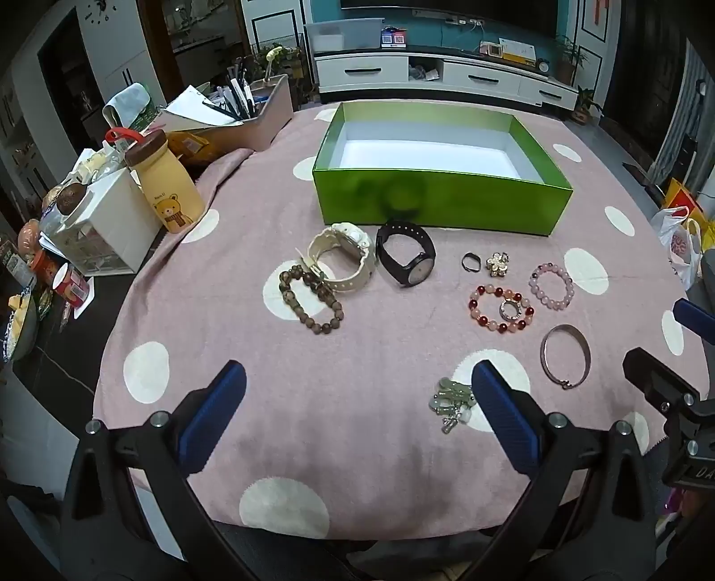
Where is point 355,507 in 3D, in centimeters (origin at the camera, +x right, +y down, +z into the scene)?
(-0.1, 16.1, 14.9)

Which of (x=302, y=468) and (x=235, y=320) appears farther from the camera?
(x=235, y=320)

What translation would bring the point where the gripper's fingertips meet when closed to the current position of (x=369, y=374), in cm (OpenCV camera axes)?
(1.0, 3.7, 7.8)

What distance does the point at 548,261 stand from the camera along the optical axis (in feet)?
0.835

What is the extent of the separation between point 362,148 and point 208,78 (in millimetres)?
3451

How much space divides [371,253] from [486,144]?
1.045 feet

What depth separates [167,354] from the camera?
22.4cm

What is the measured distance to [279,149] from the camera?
0.422m

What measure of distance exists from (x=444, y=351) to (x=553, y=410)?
0.379 ft

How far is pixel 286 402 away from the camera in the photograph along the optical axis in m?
0.199

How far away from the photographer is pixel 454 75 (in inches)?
54.21

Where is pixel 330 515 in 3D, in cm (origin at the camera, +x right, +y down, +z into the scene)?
(-2.0, 16.8, 14.5)

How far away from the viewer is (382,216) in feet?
0.936

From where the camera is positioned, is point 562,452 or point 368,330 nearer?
point 562,452

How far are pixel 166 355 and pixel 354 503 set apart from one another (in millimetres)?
222

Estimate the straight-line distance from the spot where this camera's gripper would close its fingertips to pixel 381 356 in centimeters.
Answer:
9.1

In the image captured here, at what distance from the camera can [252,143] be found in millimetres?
414

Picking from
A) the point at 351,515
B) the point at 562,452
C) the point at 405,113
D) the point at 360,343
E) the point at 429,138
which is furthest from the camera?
the point at 429,138

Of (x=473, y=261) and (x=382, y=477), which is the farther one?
(x=473, y=261)

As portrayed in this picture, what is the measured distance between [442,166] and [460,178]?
14.4 cm

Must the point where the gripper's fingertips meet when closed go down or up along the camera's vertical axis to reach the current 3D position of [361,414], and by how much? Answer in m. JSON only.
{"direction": "down", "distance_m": 0.064}

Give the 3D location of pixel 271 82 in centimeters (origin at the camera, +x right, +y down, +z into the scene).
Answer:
(-17.0, -39.5, 41.6)

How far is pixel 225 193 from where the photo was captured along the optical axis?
14.24 inches

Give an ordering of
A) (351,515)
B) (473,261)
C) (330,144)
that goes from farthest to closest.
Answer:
(330,144), (473,261), (351,515)

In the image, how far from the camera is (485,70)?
129.6 cm

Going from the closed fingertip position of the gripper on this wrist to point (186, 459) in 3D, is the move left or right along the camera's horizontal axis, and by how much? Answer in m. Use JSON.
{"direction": "left", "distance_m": 0.049}

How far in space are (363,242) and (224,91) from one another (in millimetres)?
414
